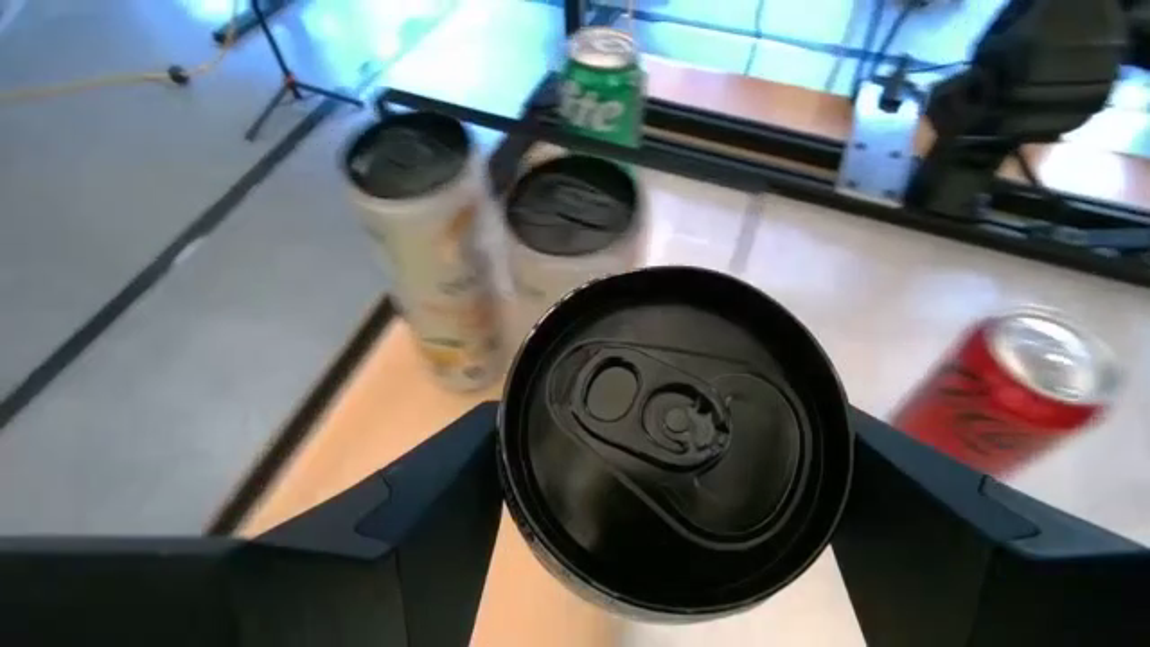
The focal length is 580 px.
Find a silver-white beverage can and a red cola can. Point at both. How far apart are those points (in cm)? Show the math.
Silver-white beverage can: at (577, 200), depth ≈ 21.8 cm
Red cola can: at (1019, 387), depth ≈ 26.5 cm
Gap across the image ≈ 21.7 cm
Depth gap = 26.5 - 21.8 = 4.7 cm
Distance = √(gap across the image² + depth gap²) = √(21.7² + 4.7²) = 22.2 cm
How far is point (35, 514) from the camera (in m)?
1.160
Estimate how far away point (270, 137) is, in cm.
184.9
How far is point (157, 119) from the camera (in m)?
1.911
